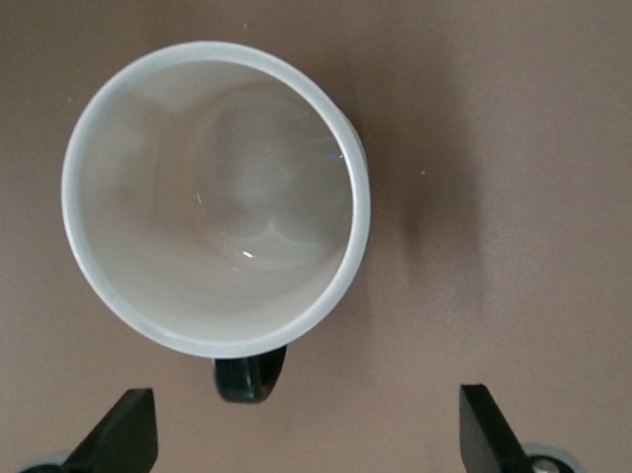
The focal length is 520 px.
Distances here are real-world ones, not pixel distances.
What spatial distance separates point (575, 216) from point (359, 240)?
116mm

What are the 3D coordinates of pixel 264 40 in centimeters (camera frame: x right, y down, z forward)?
(-2.3, -8.8, 22.7)

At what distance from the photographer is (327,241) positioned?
0.242 m

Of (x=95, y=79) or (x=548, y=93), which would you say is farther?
(x=95, y=79)

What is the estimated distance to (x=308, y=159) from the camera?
0.770ft

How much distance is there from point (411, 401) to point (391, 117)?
136 mm

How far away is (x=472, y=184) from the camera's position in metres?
0.227

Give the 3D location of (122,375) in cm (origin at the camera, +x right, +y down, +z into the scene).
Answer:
(-9.8, 7.0, 27.0)

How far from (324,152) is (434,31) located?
0.071 metres

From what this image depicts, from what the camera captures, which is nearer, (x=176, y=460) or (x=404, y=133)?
(x=404, y=133)

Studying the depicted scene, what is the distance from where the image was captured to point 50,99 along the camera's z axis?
24.6cm

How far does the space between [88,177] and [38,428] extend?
17.8 cm

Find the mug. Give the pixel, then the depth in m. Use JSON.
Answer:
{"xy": [216, 197], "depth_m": 0.245}

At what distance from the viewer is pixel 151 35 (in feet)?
0.765

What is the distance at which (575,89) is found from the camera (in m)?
0.213

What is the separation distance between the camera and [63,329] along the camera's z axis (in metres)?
0.269

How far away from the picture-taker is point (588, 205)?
8.74 inches

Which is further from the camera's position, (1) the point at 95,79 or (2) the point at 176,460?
(2) the point at 176,460
